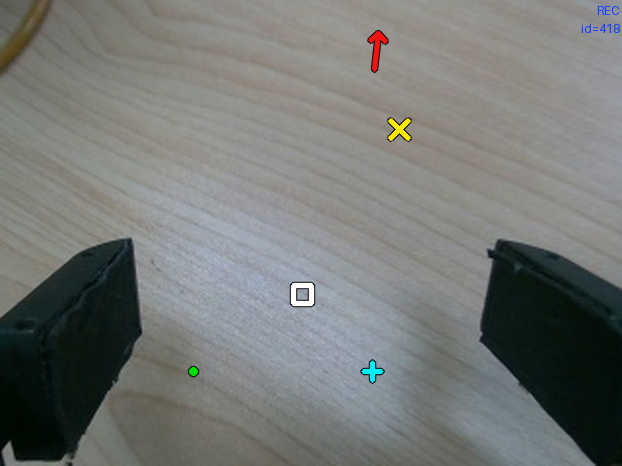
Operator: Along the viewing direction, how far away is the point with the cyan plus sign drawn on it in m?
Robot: roughly 0.114m
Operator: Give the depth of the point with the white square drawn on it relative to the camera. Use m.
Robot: roughly 0.121m
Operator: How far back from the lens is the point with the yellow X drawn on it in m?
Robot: roughly 0.147m
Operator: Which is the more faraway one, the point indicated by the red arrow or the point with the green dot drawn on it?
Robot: the point indicated by the red arrow
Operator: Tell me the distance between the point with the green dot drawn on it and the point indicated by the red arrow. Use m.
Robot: roughly 0.138m
